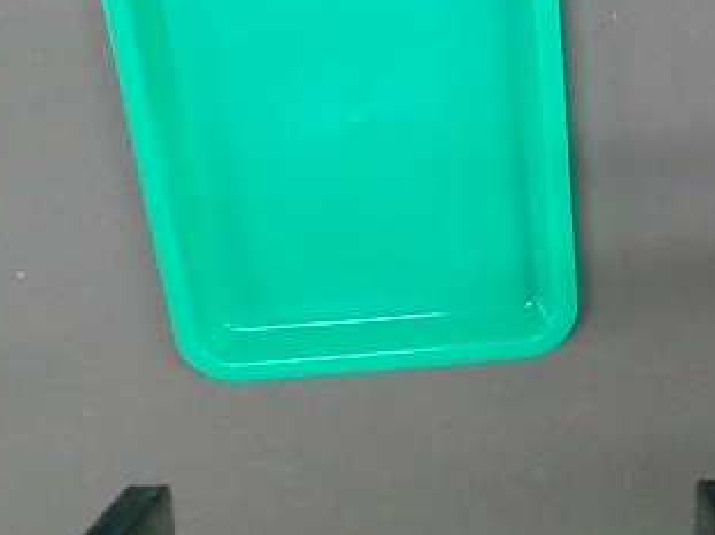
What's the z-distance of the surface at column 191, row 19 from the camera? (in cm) About 55.8 cm.
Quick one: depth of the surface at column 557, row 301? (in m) 0.567 m or so.
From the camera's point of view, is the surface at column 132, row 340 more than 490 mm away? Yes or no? Yes
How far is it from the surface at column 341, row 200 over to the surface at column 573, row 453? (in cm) Straight line: 24.8 cm.
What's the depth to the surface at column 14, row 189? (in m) I'd say 0.617 m.
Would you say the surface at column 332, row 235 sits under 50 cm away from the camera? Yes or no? No
